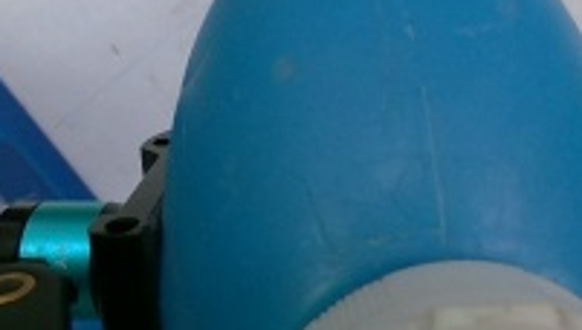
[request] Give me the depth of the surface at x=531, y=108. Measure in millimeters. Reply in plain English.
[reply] From where the picture was taken, the surface at x=531, y=108 is about 76 mm away.
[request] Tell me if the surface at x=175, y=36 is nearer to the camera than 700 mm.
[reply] yes
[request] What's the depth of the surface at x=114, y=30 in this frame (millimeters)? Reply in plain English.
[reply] The z-distance from the camera to the surface at x=114, y=30 is 340 mm.
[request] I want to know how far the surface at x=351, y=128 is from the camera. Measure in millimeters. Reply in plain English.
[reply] Measured from the camera, the surface at x=351, y=128 is 73 mm away.
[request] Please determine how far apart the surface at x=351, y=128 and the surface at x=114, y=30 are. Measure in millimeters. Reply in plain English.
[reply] The surface at x=351, y=128 and the surface at x=114, y=30 are 293 mm apart.
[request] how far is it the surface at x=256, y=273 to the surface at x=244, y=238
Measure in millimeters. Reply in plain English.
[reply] The distance from the surface at x=256, y=273 to the surface at x=244, y=238 is 4 mm.
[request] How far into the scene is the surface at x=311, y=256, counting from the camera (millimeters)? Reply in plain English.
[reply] From the look of it, the surface at x=311, y=256 is 70 mm from the camera.
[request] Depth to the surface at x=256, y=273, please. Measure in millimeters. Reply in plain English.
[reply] From the viewpoint of this photo, the surface at x=256, y=273 is 72 mm away.
